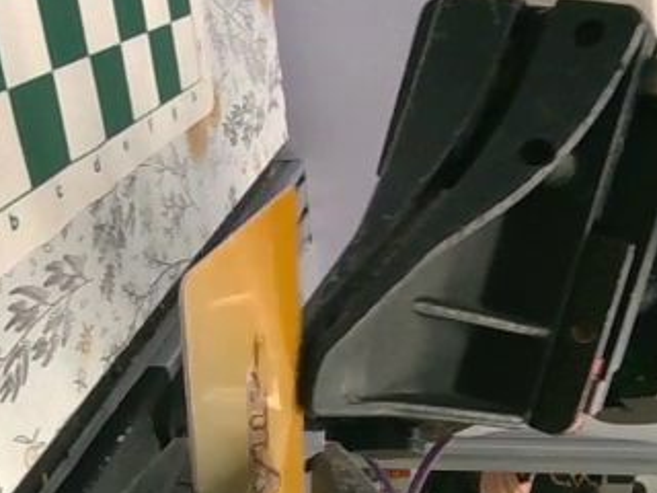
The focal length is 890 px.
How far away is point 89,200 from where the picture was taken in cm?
37.6

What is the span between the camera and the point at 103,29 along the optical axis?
40.4 cm

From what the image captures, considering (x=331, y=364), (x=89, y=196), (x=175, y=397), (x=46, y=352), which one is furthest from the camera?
(x=175, y=397)

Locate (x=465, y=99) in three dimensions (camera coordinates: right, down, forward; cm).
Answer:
(3.2, -3.4, 21.6)

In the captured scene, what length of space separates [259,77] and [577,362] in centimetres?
49.8

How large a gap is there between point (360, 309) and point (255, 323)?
4.2cm

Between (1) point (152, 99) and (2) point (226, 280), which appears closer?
(2) point (226, 280)

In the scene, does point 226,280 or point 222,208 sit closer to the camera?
point 226,280

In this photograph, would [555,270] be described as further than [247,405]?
Yes

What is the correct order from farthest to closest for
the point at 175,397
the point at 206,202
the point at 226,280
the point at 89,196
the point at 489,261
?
the point at 206,202 > the point at 175,397 > the point at 89,196 > the point at 489,261 > the point at 226,280

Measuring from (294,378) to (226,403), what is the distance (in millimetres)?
37

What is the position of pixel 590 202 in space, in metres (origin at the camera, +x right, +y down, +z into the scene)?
(0.062, -0.010, 0.216)

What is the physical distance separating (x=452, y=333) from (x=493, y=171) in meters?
0.038

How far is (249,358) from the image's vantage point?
13.1cm

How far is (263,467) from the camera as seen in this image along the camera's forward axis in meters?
0.138

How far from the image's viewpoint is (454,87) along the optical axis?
0.717 ft

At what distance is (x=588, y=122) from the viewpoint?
206 millimetres

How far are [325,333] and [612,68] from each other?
0.312ft

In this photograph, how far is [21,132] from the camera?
0.324 m

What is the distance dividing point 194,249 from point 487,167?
1.083 feet

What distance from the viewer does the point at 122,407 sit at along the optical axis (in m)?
0.405

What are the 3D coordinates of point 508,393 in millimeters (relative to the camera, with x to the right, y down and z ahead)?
(44, 36, 217)

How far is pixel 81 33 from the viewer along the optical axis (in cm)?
37.9
